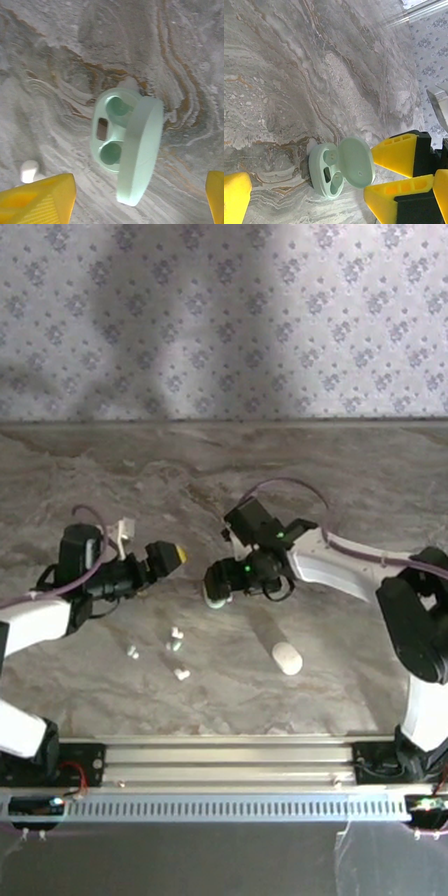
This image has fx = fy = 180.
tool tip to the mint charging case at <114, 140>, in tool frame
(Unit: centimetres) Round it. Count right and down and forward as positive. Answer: [-2, 0, 4]
